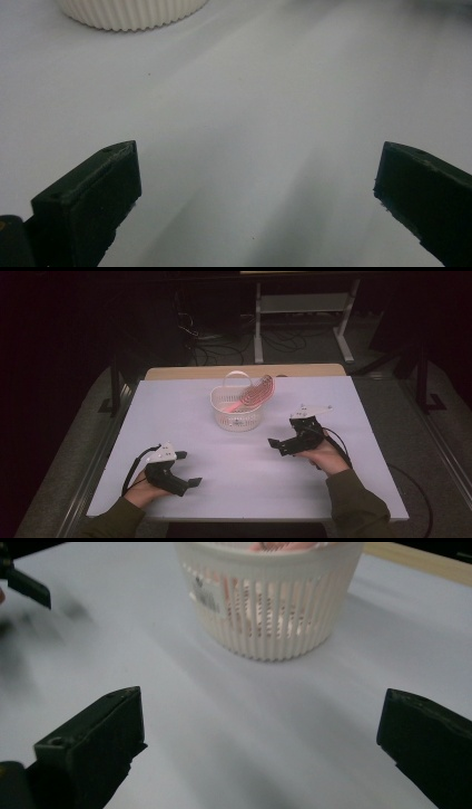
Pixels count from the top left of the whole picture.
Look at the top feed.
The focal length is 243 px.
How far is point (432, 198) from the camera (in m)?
0.069
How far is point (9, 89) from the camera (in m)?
0.157
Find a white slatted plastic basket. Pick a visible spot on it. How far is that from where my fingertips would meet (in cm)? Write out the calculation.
Where the fingertips would meet: at (256, 149), depth ≈ 11.4 cm
White slatted plastic basket: at (134, 12), depth ≈ 18.7 cm
Forward = object depth - fingertip depth = 18.7 - 11.4 = 7.3 cm
Right of the fingertips ≈ -8.9 cm
Down from the fingertips ≈ -10.2 cm
Total distance = sqrt(forward^2 + right^2 + down^2) = sqrt(7.3^2 + (-8.9)^2 + (-10.2)^2) = 15.4 cm
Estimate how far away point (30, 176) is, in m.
0.125
